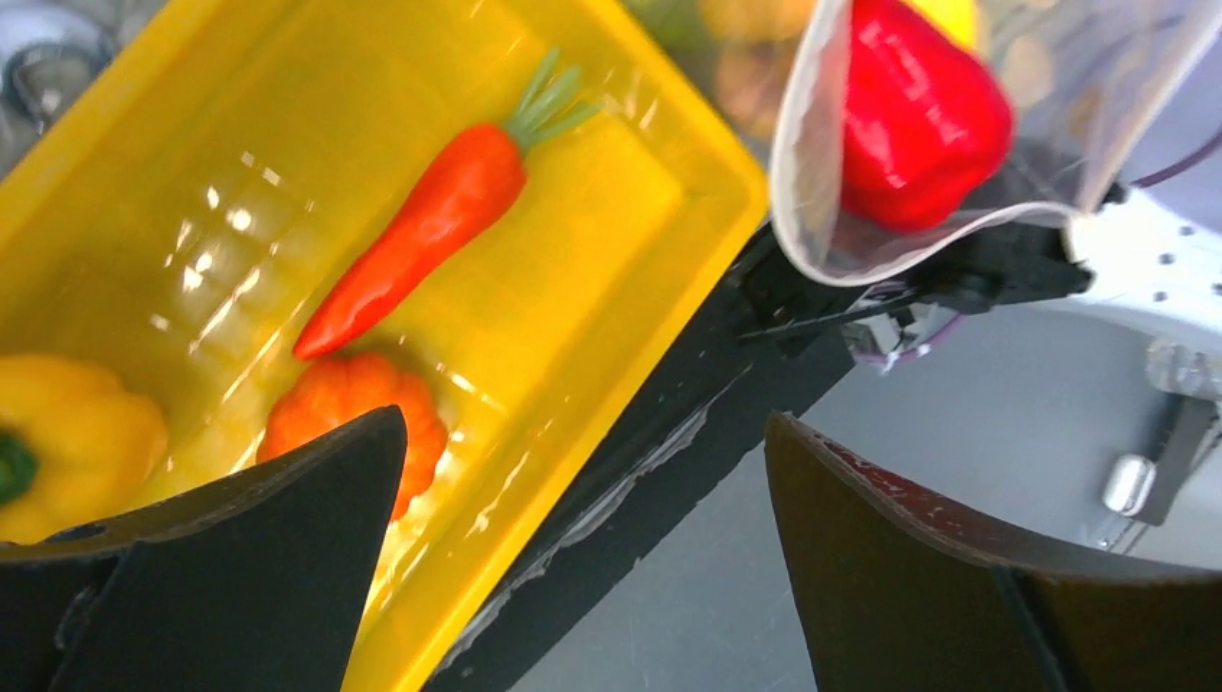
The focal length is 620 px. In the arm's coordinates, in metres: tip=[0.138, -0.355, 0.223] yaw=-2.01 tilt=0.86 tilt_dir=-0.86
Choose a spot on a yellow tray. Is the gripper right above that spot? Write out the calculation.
Yellow tray: at (605, 245)
Spot straight below the gripper: (432, 336)
Offset right in the image ≈ 0.100 m
Offset up in the image ≈ 0.050 m
Image right, in the arm's axes = (cos(yaw), sin(yaw)) = (cos(-2.01), sin(-2.01)) = (-0.425, -0.905)
Image up, in the arm's axes = (-sin(yaw), cos(yaw)) = (0.905, -0.425)
Move = offset right × image right + offset up × image up = 0.100 × (-0.425, -0.905) + 0.050 × (0.905, -0.425) = (0.003, -0.112) m
New position = tip + move = (0.138, -0.355) + (0.003, -0.112) = (0.141, -0.467) m
Length of the move = √(0.003² + (-0.112)²) = 0.112 m
Lined up (within 0.02 m)? 0.112 ≥ 0.02, so no
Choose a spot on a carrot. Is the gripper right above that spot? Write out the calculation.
Carrot: at (418, 238)
Spot straight below the gripper: (432, 336)
Offset right in the image ≈ -0.011 m
Offset up in the image ≈ 0.050 m
Image right, in the arm's axes = (cos(yaw), sin(yaw)) = (cos(-2.01), sin(-2.01)) = (-0.425, -0.905)
Image up, in the arm's axes = (-sin(yaw), cos(yaw)) = (0.905, -0.425)
Move = offset right × image right + offset up × image up = -0.011 × (-0.425, -0.905) + 0.050 × (0.905, -0.425) = (0.050, -0.011) m
New position = tip + move = (0.138, -0.355) + (0.050, -0.011) = (0.188, -0.366) m
Length of the move = √(0.050² + (-0.011)²) = 0.051 m
Lined up (within 0.02 m)? 0.051 ≥ 0.02, so no
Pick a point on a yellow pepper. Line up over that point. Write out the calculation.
Yellow pepper: at (72, 433)
Spot straight below the gripper: (432, 336)
Offset right in the image ≈ -0.135 m
Offset up in the image ≈ -0.023 m
Image right, in the arm's axes = (cos(yaw), sin(yaw)) = (cos(-2.01), sin(-2.01)) = (-0.425, -0.905)
Image up, in the arm's axes = (-sin(yaw), cos(yaw)) = (0.905, -0.425)
Move = offset right × image right + offset up × image up = -0.135 × (-0.425, -0.905) + (-0.023) × (0.905, -0.425) = (0.037, 0.132) m
New position = tip + move = (0.138, -0.355) + (0.037, 0.132) = (0.175, -0.223) m
Length of the move = √(0.037² + 0.132²) = 0.137 m
Already lined up (within 0.02 m)? 0.137 ≥ 0.02, so no
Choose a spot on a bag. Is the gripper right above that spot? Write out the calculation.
Bag: at (866, 216)
Spot straight below the gripper: (432, 336)
Offset right in the image ≈ 0.155 m
Offset up in the image ≈ 0.061 m
Image right, in the arm's axes = (cos(yaw), sin(yaw)) = (cos(-2.01), sin(-2.01)) = (-0.425, -0.905)
Image up, in the arm's axes = (-sin(yaw), cos(yaw)) = (0.905, -0.425)
Move = offset right × image right + offset up × image up = 0.155 × (-0.425, -0.905) + 0.061 × (0.905, -0.425) = (-0.011, -0.166) m
New position = tip + move = (0.138, -0.355) + (-0.011, -0.166) = (0.127, -0.521) m
Length of the move = √((-0.011)² + (-0.166)²) = 0.166 m
Lined up (within 0.02 m)? 0.166 ≥ 0.02, so no
